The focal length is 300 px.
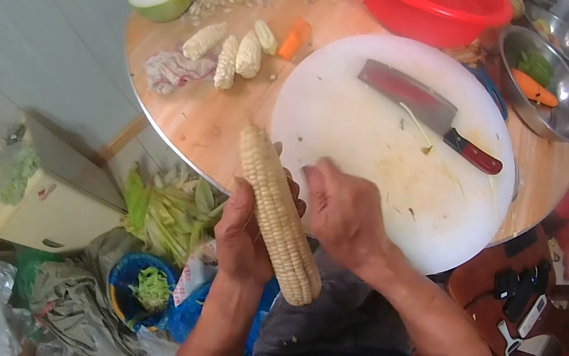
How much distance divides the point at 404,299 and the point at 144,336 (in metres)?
0.803

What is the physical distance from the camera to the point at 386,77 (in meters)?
0.455

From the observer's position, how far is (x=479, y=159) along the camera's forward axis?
1.264 feet

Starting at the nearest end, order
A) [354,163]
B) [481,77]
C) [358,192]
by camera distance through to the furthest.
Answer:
[358,192] < [354,163] < [481,77]

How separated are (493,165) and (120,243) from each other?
1.083 m

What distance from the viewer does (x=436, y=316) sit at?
10.99 inches

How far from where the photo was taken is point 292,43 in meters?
0.503

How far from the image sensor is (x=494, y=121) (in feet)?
1.388

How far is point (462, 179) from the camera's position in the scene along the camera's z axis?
1.276ft

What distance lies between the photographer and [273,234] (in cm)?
30.2

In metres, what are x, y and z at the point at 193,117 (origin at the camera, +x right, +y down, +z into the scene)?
(-0.154, -0.103, 0.477)

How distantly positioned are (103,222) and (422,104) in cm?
110.4

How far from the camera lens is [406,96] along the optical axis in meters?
0.436

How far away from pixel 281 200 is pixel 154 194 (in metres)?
0.834

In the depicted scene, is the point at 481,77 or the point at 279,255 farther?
the point at 481,77

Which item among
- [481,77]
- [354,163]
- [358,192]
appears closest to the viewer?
[358,192]

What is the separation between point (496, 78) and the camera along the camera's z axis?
486 millimetres

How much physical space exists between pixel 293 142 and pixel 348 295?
0.871 ft

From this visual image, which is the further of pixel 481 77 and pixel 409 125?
pixel 481 77

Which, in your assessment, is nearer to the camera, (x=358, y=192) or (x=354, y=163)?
(x=358, y=192)

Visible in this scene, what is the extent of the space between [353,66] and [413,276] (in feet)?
1.148

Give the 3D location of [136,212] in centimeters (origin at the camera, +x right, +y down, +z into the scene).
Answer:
(-52.9, 12.9, 96.0)

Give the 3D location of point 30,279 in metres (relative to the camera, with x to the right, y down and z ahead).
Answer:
(-0.955, 0.408, 0.758)
